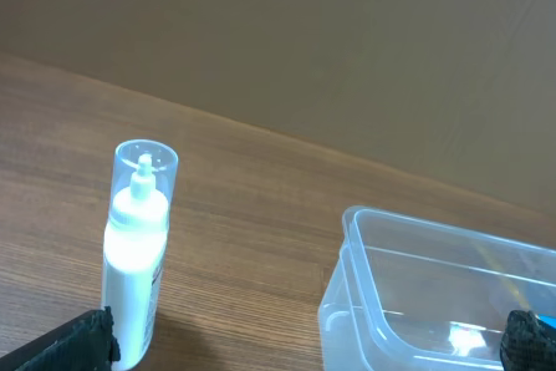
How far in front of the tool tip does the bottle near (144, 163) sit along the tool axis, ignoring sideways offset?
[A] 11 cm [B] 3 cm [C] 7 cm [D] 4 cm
A

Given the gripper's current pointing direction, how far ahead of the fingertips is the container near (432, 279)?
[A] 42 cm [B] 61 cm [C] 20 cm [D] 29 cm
C

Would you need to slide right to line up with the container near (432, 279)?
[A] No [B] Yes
B

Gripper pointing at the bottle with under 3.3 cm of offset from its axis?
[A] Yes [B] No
B

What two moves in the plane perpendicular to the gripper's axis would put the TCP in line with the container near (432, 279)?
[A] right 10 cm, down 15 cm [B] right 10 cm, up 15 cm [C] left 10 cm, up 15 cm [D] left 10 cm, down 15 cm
A

